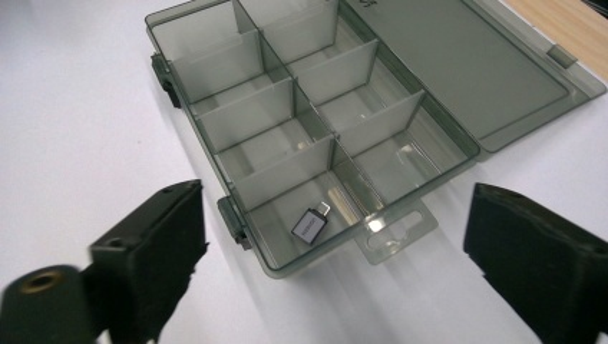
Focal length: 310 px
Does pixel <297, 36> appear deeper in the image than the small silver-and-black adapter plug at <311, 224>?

yep

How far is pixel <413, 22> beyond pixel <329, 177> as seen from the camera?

Looks like 60 mm.

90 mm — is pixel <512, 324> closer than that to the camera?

nope

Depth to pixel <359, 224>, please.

Looks like 150 mm.

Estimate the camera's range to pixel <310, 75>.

Its depth is about 196 mm.

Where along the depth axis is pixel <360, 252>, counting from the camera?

185 mm from the camera.

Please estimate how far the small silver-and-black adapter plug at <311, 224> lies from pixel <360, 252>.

That's roughly 34 mm.

